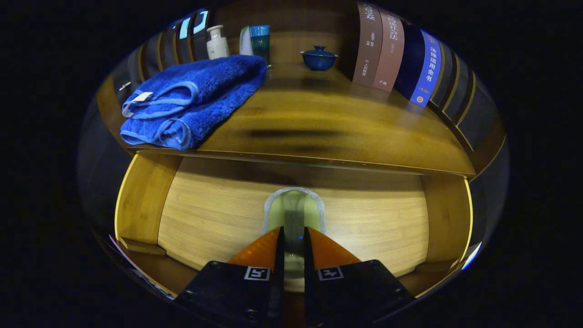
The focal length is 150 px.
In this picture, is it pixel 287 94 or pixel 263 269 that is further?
pixel 287 94

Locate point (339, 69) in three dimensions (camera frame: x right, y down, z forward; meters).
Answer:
(0.096, -0.252, 0.245)

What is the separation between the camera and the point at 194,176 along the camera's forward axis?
0.220 metres

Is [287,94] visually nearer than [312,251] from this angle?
No

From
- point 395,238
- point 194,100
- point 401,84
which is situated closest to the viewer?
point 194,100

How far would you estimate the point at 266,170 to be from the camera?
22.4 centimetres

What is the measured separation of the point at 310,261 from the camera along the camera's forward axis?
79mm

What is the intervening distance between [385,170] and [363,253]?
13.3 centimetres

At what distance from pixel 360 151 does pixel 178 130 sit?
14.3 centimetres

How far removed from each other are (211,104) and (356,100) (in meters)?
0.163

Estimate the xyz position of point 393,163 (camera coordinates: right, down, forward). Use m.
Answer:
(0.077, -0.006, 0.099)

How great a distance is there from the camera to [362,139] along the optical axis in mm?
114

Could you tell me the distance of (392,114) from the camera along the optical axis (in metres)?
0.143

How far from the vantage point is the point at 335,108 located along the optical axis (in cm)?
14.0

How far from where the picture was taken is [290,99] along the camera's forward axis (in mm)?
150

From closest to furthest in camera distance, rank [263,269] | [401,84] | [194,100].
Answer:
1. [263,269]
2. [194,100]
3. [401,84]

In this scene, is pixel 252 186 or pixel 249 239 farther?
pixel 252 186

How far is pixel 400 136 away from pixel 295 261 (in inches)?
6.58

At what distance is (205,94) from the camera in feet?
0.297

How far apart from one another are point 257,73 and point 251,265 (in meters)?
0.234

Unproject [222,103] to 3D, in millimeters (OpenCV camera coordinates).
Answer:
(-69, -72, 116)

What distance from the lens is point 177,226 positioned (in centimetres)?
16.6

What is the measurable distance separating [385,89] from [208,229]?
0.381 m
